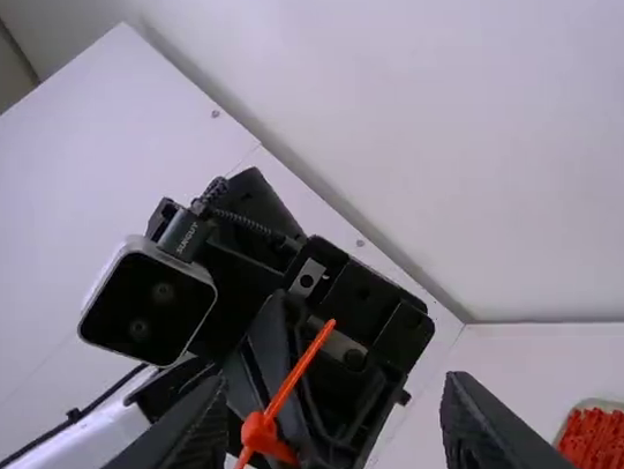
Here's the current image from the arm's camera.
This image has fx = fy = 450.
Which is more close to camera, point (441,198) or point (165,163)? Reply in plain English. Going with point (441,198).
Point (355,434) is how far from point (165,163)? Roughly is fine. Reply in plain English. I get 86 centimetres.
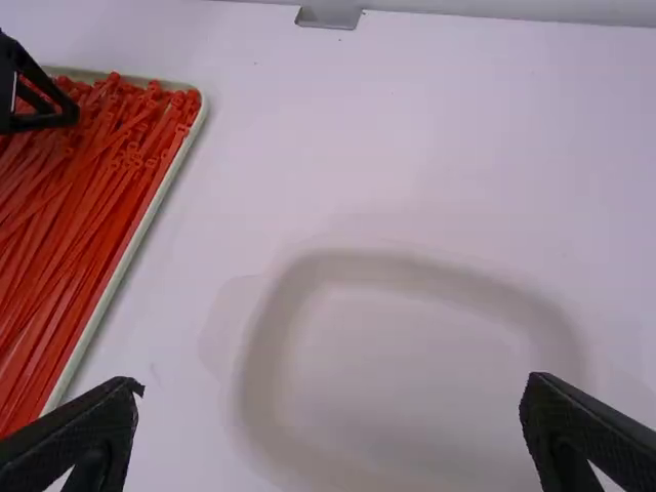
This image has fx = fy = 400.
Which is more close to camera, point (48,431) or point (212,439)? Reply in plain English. Going with point (48,431).
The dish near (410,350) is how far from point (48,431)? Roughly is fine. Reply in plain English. I get 22 centimetres.
